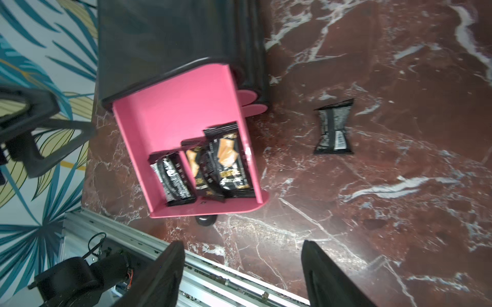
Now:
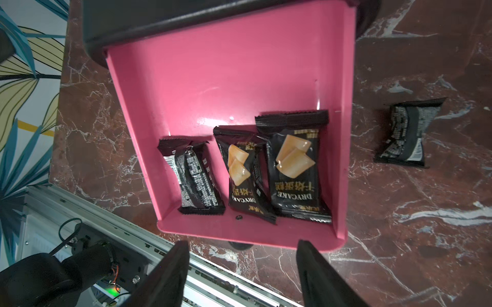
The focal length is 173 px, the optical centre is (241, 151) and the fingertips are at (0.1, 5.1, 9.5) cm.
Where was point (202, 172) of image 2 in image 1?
[175, 172]
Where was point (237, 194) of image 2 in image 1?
[197, 184]
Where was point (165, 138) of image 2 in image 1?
[153, 153]
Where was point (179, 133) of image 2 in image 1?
[162, 149]
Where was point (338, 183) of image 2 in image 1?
[248, 164]
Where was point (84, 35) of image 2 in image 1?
[99, 98]
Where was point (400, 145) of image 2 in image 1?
[325, 138]
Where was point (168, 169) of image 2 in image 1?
[157, 175]
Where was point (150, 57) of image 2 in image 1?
[140, 103]
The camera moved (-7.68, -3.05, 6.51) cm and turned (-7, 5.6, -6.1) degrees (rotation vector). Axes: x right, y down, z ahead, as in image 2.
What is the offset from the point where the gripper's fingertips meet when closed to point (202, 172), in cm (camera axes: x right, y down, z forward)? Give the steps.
Match in image 1: (175, 172)
Lens distortion: small
With the camera's turn undone = (175, 172) rotated by (7, -5.6, 6.1) degrees = (154, 143)
Disparity in x = 154 - 202 = -48 px
Pixels from centre = 154 - 241 = -87 px
Depth = (focal length * move right - pixels from centre * move ahead) / disparity = (173 * (-7.68) - (-87) * 6.51) / (-48) = (-1328.64 - (-566.37)) / (-48) = -762.27 / (-48) = 15.9 cm
Right of the camera = (x - centre x) * depth / focal length = (202 - 241) * 15.9 / 173 = -3.6 cm
Down from the camera = (y - centre y) * depth / focal length = (172 - 151) * 15.9 / 173 = 1.9 cm
From the fingertips = (right, down, depth) - fingertips = (-3.6, 1.9, 15.9) - (0.1, 5.1, 9.5) = (-3.7, -3.2, 6.4) cm
If I closed now, would that point be between the fingertips? no
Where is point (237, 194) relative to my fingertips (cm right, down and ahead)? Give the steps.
Match in image 1: (197, 184)
Lens distortion: small
With the camera's turn undone = (197, 184) rotated by (7, -5.6, 6.1) degrees = (177, 157)
Disparity in x = 177 - 237 = -60 px
Pixels from centre = 177 - 241 = -64 px
Depth = (focal length * move right - pixels from centre * move ahead) / disparity = (173 * (-7.68) - (-64) * 6.51) / (-60) = (-1328.64 - (-416.64)) / (-60) = -912 / (-60) = 15.2 cm
Right of the camera ~ -0.3 cm
Down from the camera ~ 3.6 cm
From the fingertips = (right, down, depth) - fingertips = (-0.3, 3.6, 15.2) - (0.1, 5.1, 9.5) = (-0.4, -1.5, 5.7) cm
If I closed now, would that point be between the fingertips? no
